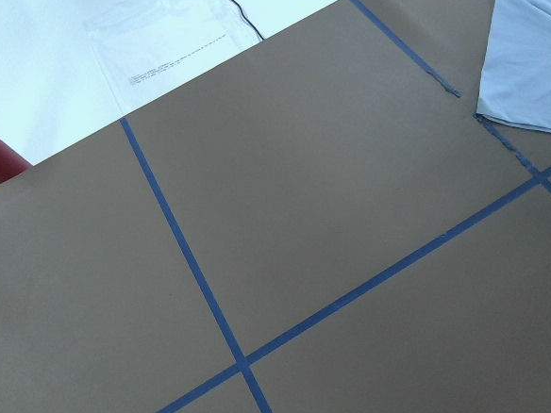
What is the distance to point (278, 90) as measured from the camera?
63.1 centimetres

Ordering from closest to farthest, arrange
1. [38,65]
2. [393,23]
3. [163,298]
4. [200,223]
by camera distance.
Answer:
1. [163,298]
2. [200,223]
3. [393,23]
4. [38,65]

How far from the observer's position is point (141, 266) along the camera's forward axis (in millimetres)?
544

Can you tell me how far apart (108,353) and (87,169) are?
262mm

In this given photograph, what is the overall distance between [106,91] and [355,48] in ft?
1.563

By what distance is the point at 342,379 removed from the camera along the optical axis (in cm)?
45.4

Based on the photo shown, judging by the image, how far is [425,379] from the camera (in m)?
0.442

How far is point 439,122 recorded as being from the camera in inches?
22.31

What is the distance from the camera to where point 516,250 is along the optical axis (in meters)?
0.482

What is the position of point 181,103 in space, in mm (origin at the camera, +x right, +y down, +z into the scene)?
(-139, -153, 648)

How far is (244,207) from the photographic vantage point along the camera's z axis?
0.557 meters

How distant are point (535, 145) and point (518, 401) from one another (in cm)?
29.6

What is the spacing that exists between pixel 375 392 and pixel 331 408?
48 mm

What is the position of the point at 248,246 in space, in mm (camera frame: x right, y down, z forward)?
(-33, 49, 533)

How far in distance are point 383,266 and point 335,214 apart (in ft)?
0.277

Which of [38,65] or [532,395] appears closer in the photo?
[532,395]

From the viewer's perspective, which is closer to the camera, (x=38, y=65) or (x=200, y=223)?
(x=200, y=223)

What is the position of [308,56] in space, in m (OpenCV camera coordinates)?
(0.050, -0.223, 0.651)

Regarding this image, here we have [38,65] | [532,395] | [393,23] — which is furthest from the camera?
[38,65]

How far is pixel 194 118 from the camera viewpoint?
2.074 feet

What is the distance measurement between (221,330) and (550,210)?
39.5cm

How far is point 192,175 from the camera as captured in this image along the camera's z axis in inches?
23.24

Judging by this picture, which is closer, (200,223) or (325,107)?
(200,223)
